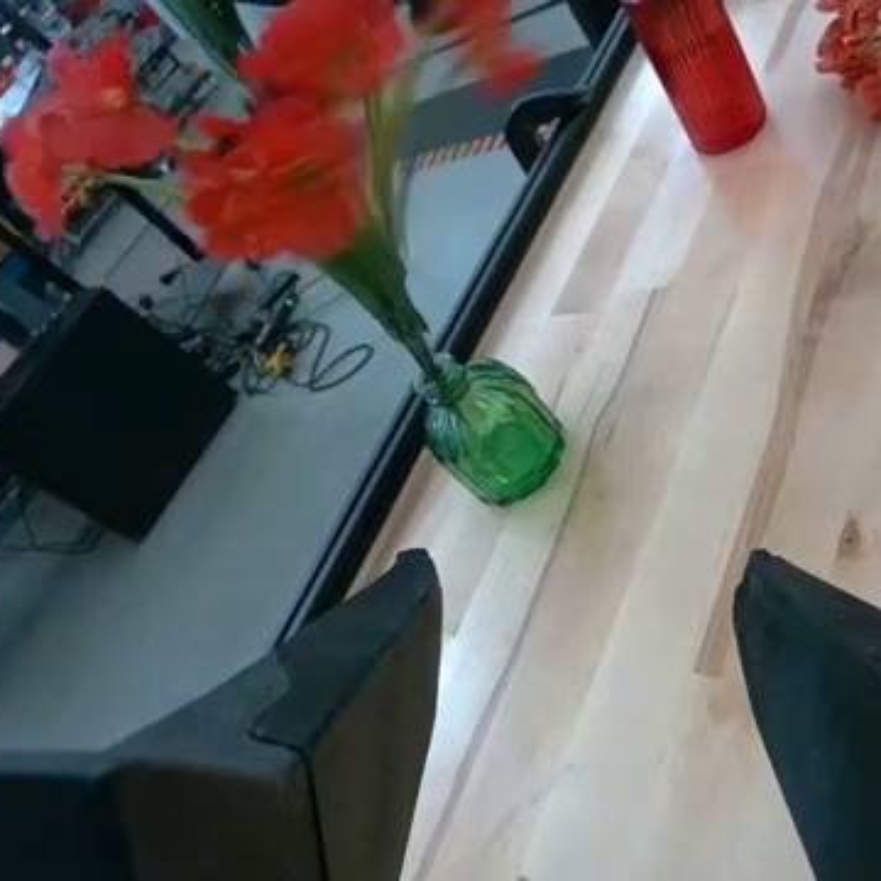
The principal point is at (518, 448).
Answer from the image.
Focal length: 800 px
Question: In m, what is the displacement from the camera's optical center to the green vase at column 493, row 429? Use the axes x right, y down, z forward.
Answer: (-0.013, -0.010, 0.412)

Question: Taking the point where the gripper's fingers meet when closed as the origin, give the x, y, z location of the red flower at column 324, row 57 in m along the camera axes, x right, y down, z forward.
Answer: (-0.069, -0.137, 0.129)

